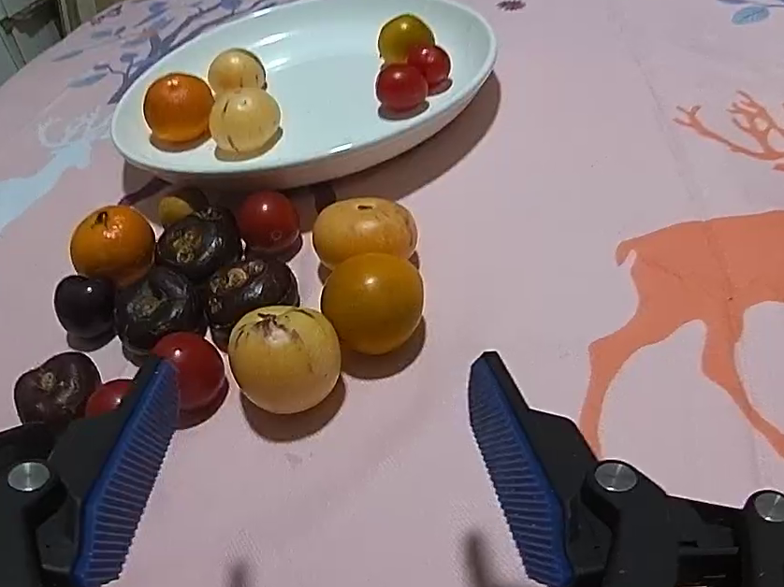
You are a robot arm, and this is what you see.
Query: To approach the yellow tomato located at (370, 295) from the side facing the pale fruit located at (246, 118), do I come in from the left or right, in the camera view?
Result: Left.
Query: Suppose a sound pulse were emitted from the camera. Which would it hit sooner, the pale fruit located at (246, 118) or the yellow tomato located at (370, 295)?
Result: The yellow tomato.
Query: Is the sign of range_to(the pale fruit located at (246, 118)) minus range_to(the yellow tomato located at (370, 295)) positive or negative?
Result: Positive.
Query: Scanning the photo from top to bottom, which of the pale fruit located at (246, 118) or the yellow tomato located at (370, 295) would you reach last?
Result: The yellow tomato.
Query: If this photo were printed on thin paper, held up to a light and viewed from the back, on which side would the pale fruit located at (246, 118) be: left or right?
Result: Right.
